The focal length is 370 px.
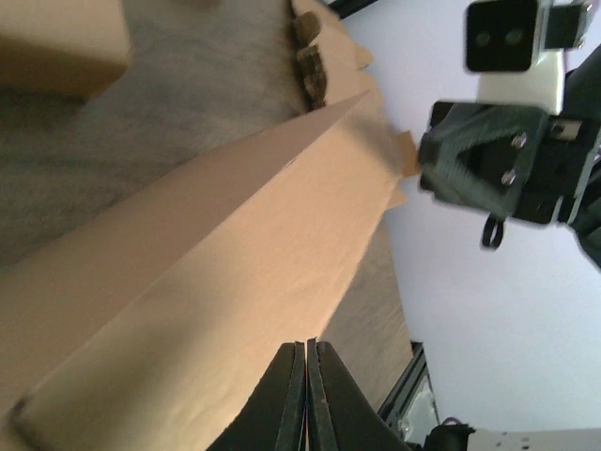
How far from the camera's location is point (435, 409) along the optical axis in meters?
0.804

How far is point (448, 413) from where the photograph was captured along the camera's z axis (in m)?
0.811

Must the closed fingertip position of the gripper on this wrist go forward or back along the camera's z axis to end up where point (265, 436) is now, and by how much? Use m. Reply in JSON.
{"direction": "back", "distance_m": 0.043}

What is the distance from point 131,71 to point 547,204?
1.087 ft

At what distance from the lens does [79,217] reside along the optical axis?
259 millimetres

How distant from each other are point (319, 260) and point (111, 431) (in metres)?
0.097

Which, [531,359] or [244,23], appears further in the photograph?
[531,359]

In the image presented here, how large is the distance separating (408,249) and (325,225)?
0.658 m

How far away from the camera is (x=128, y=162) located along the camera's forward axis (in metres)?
0.297

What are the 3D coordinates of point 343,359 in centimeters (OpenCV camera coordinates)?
(5.5, 18.5, 52.0)

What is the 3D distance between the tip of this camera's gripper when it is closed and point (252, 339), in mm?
34

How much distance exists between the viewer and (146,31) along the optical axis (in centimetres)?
33.6

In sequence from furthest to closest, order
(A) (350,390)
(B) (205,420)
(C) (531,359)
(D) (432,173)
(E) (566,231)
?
(C) (531,359)
(E) (566,231)
(D) (432,173)
(B) (205,420)
(A) (350,390)

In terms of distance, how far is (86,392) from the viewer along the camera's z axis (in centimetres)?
8.7

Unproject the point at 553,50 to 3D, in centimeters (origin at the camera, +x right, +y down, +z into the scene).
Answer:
(14.4, -10.3, 21.0)

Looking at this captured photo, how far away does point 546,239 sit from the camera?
0.662m

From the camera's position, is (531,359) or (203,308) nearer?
(203,308)

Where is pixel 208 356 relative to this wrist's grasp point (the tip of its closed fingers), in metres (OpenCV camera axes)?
(-0.030, 0.004, 0.016)

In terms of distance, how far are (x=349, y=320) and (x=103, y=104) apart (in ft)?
1.390

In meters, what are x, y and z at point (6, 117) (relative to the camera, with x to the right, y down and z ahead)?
(-0.190, -0.071, 0.232)

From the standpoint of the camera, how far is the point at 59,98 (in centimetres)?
26.1

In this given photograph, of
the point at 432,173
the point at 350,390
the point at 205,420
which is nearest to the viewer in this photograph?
the point at 350,390

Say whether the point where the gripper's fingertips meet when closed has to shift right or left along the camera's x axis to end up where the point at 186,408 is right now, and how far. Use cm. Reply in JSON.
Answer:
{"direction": "left", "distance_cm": 3.3}

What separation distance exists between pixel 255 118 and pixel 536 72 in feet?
1.007

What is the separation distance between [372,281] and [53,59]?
1.779 ft

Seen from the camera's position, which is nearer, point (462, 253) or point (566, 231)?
point (566, 231)

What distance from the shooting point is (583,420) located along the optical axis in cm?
67.9
